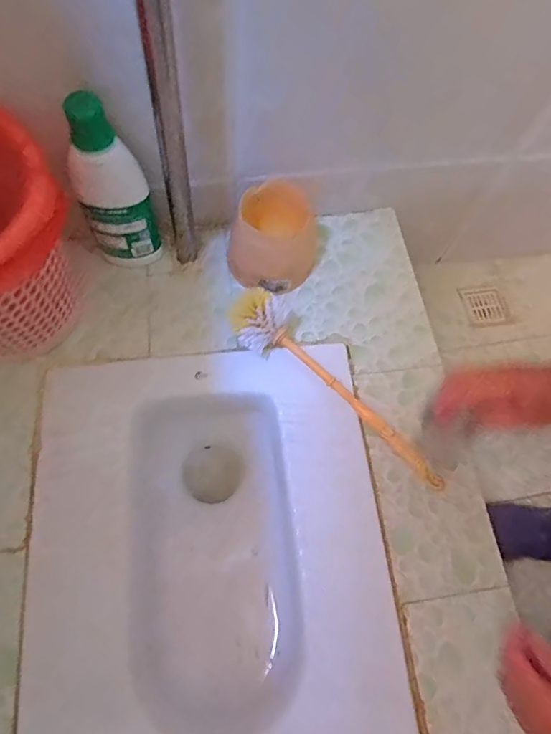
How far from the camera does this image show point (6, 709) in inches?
18.42

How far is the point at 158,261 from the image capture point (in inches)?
26.63

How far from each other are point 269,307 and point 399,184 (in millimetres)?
319

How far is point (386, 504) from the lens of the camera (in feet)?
1.850

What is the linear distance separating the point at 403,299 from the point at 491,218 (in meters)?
0.411

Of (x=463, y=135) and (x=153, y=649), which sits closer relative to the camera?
(x=153, y=649)

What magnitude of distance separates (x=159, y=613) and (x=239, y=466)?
0.838 feet

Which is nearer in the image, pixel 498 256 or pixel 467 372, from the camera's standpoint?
pixel 467 372

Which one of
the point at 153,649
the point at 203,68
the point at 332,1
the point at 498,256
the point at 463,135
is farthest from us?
the point at 498,256

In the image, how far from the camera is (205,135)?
0.559 m

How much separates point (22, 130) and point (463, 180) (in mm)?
658

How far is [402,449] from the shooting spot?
569 mm

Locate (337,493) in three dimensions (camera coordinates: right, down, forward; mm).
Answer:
(81, 166, 571)

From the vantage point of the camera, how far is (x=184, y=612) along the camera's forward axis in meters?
0.597

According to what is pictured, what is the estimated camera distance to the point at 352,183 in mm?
678

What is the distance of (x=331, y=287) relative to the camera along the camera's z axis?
2.236 feet

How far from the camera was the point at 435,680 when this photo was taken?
0.493m

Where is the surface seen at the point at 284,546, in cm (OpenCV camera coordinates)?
(1.1, 22.8, 55.5)

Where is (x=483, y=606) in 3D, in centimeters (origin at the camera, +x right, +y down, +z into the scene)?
(24.9, 28.8, 52.4)

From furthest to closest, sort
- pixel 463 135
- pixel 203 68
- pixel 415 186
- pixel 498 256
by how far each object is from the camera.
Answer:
pixel 498 256 > pixel 415 186 > pixel 463 135 > pixel 203 68

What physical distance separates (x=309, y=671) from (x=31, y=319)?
1.713 ft

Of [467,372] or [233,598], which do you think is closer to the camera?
[467,372]

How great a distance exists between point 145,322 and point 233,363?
14.3 cm
